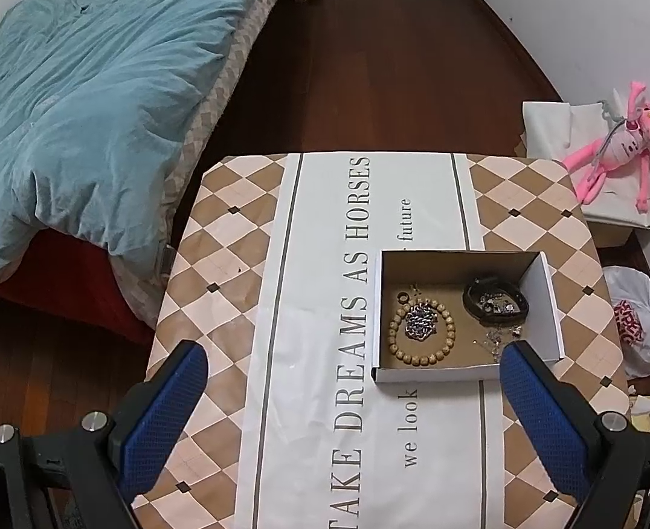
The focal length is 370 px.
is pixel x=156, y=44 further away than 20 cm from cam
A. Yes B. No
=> A
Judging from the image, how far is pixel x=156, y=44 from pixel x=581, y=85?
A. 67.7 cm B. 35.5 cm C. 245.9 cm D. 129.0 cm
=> D
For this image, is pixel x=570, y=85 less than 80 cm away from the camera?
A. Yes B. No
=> B
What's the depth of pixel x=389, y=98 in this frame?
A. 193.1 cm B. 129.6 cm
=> B
